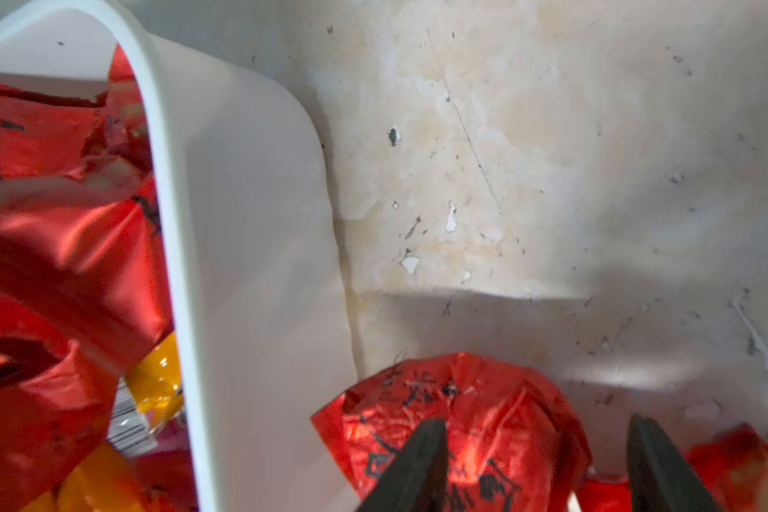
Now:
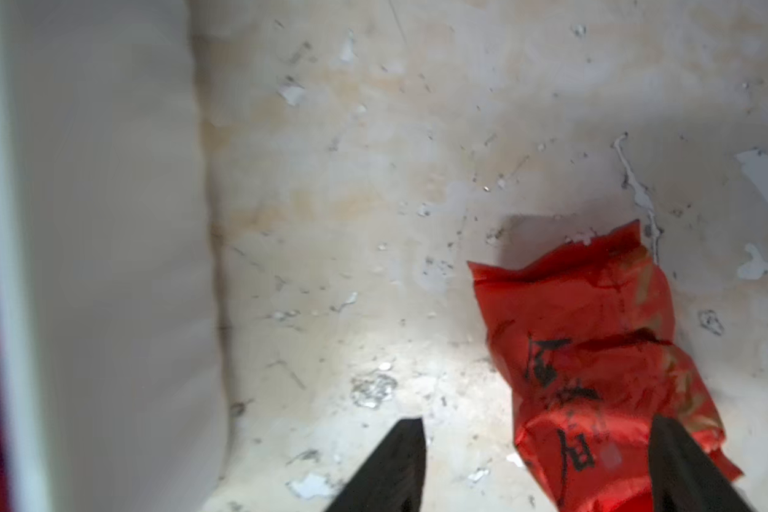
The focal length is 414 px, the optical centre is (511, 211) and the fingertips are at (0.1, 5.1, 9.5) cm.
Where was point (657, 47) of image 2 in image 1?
out of view
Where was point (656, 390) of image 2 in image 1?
out of view
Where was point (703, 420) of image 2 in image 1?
out of view
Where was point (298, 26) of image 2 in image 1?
[411, 203]
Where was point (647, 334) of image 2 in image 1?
out of view
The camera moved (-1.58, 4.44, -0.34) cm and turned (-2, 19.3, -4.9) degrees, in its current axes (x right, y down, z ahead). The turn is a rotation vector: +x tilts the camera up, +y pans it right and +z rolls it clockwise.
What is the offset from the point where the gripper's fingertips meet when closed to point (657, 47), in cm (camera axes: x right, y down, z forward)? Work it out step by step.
In image 1: out of view, so can't triangulate
Depth ≈ 13.6 cm
Right of the camera ≈ 4.8 cm
Down from the camera ≈ -5.0 cm
From the fingertips = (right, down, depth) − fingertips = (4.8, -5.0, 13.6) − (0.1, 5.1, 9.5) = (4.7, -10.1, 4.1) cm
Between the fingers? no
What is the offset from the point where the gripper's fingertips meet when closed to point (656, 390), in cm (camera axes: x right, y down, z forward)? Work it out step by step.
In image 1: out of view, so can't triangulate
Depth ≈ 12.0 cm
Right of the camera ≈ 4.2 cm
Down from the camera ≈ 4.9 cm
From the fingertips = (right, down, depth) − fingertips = (4.2, 4.9, 12.0) − (0.1, 5.1, 9.5) = (4.1, -0.2, 2.5) cm
Between the fingers? no
